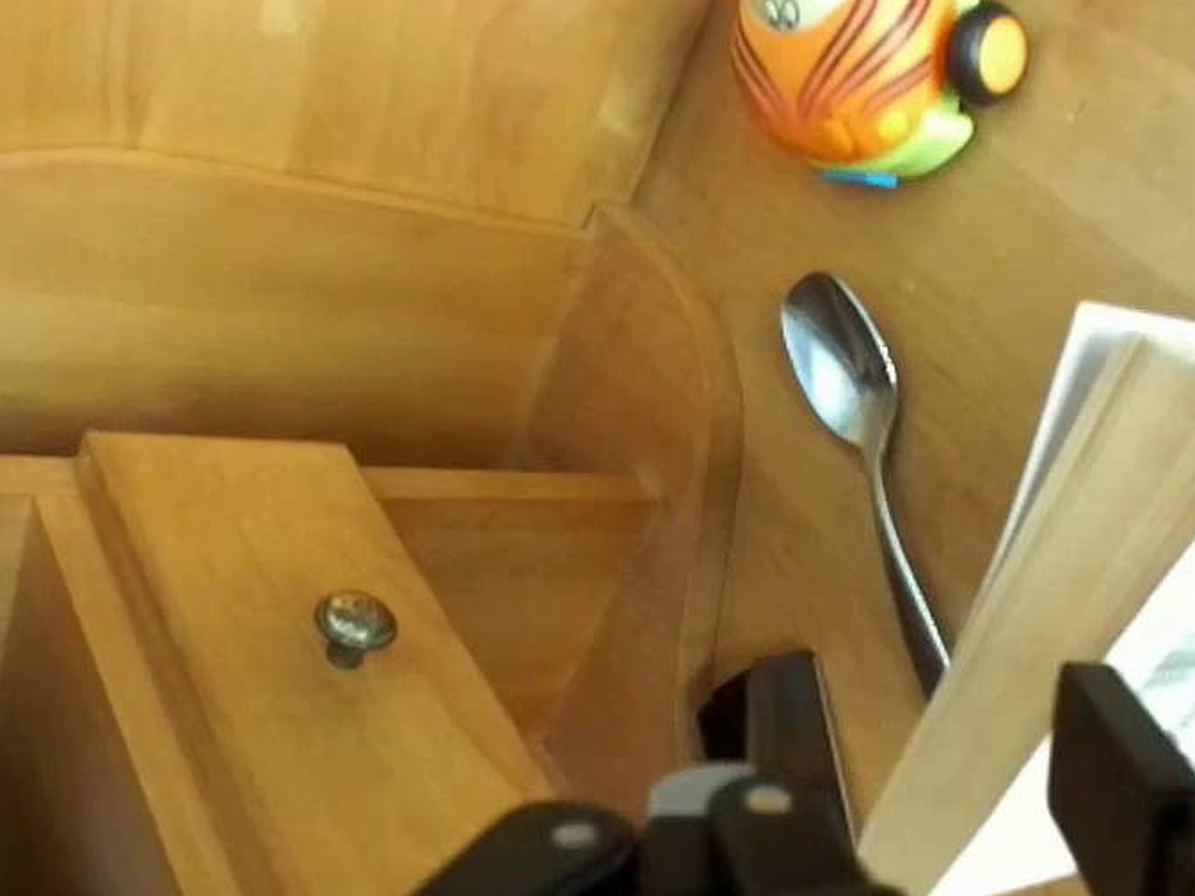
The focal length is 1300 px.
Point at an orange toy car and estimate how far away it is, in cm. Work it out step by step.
Position in the image: (872, 47)
Opposite edges: (737, 73), (1023, 73)
Apparent span = 1023 - 737 = 286 px
Real span ~ 9.1 cm
Depth = focal length * real span / apparent span = 1300 * 9.1 / 286 = 41.4 cm
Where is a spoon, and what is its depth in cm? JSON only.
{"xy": [842, 358], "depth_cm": 45.4}
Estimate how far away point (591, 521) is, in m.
0.52
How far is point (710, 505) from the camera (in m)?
0.52
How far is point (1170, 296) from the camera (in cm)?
37.5
